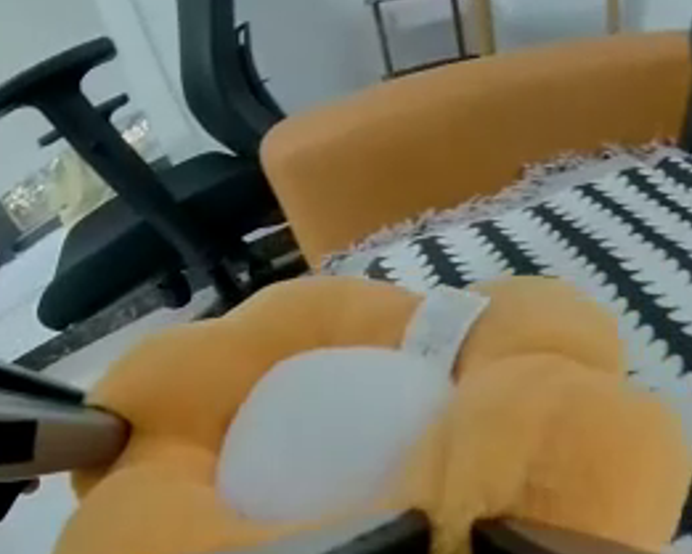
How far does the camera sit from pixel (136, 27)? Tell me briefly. Close to 1.060 meters.
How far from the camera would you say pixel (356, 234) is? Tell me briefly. I'd estimate 0.488 meters.
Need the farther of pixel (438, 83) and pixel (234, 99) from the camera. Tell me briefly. Pixel (234, 99), by depth.
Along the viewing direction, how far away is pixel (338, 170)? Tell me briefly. 0.453 meters from the camera.
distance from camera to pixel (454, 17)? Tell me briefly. Approximately 1.079 meters.
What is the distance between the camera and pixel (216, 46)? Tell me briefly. Approximately 0.647 meters.
